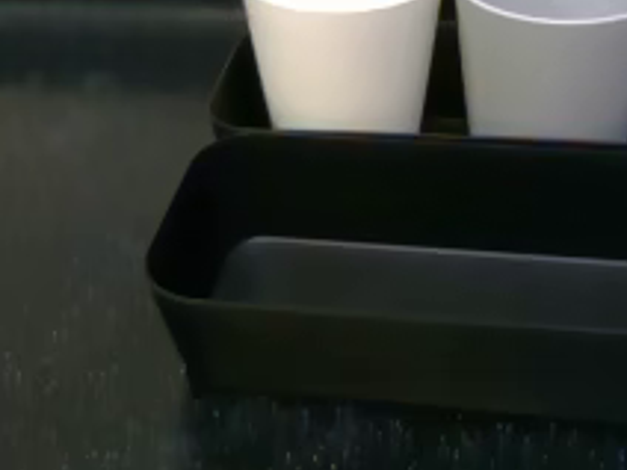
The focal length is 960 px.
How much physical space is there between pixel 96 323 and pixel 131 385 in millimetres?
33

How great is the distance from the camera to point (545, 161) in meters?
0.326

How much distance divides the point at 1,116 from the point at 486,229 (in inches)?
9.52

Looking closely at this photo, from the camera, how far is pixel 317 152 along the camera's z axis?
1.107 feet

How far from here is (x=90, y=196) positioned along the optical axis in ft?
1.307

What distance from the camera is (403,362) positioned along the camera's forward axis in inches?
11.33

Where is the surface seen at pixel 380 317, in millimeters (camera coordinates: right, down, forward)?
(19, 23, 276)

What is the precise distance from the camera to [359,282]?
345 millimetres

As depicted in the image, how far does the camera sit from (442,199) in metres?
0.342

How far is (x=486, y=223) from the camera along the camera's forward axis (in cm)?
34.5

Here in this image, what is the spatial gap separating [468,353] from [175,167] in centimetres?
17.9

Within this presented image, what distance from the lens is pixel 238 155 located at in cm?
33.9

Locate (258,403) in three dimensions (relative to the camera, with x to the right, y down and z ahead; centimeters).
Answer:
(-1.7, 5.2, 30.8)

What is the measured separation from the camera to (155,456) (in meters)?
0.293

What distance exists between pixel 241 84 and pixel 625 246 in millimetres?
161

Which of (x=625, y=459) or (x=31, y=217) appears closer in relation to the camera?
(x=625, y=459)

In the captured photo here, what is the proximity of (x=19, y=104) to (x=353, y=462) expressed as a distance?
0.264m

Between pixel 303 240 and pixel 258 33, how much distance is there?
0.078m

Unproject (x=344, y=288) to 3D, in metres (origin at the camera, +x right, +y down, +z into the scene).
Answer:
(0.011, 0.018, 0.342)
